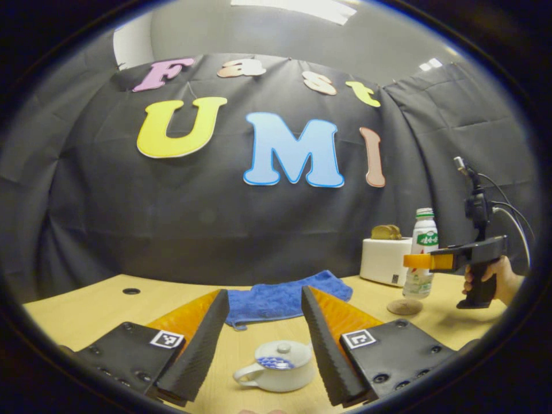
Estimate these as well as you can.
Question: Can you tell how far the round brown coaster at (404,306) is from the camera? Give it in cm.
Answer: Approx. 29.9 centimeters

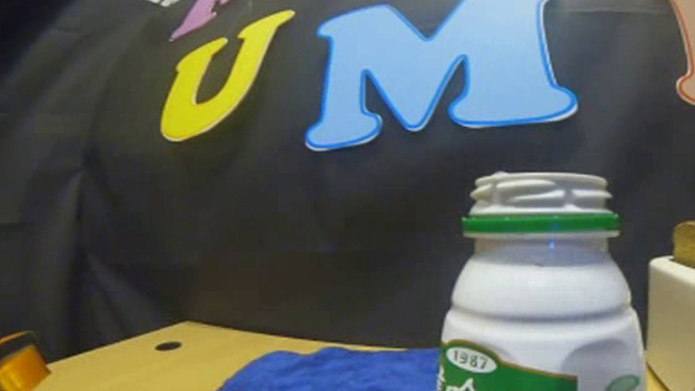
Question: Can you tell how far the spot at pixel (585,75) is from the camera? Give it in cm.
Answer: Approx. 37.2 centimeters

